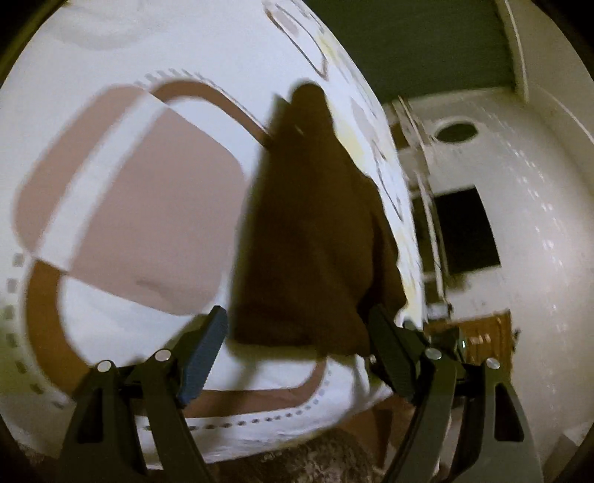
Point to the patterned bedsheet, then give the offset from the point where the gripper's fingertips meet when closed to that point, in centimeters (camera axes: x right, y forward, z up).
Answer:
(141,208), offset (-8.0, -3.6, 5.5)

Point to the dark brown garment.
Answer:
[312, 238]

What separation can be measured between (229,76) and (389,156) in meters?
0.848

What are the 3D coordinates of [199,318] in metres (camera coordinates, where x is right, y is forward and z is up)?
(-0.053, 0.110, -0.038)

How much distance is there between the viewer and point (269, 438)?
12.7 cm

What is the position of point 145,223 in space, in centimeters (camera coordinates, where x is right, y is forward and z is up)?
(-7.7, 9.5, 1.3)

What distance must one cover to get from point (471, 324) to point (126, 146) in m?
1.754

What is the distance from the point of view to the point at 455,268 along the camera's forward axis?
1499mm

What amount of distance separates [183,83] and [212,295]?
155 millimetres

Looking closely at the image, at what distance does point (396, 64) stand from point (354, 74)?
6.492ft

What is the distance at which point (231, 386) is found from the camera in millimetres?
116

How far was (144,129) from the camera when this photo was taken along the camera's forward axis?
3.82 inches

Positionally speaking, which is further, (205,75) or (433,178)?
(433,178)

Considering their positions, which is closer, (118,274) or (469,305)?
(118,274)

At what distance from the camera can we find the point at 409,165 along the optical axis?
2063mm

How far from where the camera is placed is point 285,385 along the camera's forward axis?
154 millimetres

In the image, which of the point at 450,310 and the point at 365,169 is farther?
the point at 450,310

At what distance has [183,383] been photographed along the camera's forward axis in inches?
2.41

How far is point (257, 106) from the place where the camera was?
7.47 inches
